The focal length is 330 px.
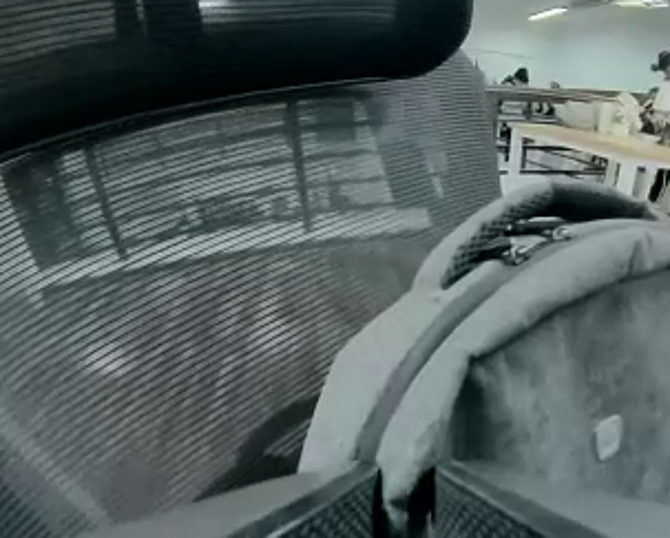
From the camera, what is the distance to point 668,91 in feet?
3.903

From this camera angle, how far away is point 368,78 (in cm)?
23.0

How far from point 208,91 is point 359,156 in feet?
0.368

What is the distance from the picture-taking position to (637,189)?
85.28 inches

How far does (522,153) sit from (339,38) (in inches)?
85.64

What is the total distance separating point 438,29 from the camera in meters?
0.198

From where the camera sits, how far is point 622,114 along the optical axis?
1.381 m

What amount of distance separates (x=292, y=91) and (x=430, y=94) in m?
0.120

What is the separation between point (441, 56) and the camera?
0.216m

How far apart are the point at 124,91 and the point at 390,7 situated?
16.7 cm

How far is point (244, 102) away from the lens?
21.6cm

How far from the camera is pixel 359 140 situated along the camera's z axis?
0.806 ft

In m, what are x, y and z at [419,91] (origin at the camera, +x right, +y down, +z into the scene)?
(0.067, -0.153, 0.262)

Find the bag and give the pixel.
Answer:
[606, 366]

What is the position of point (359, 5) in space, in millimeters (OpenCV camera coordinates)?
(9, -166, 183)
